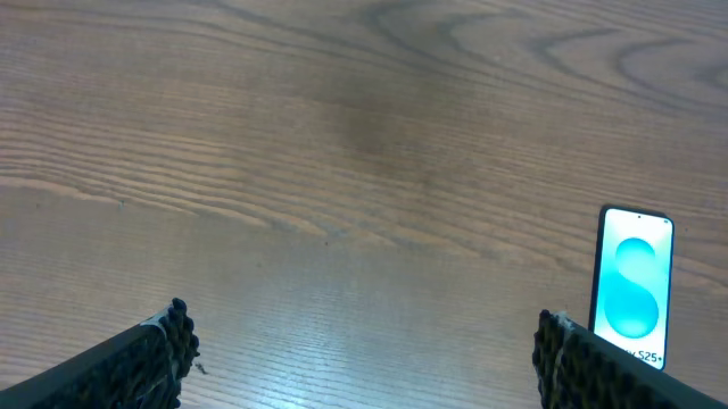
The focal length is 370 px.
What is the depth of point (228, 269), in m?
0.37
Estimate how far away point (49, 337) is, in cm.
36.0
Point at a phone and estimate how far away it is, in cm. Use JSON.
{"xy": [633, 265], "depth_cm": 37.9}
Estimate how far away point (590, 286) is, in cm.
38.2
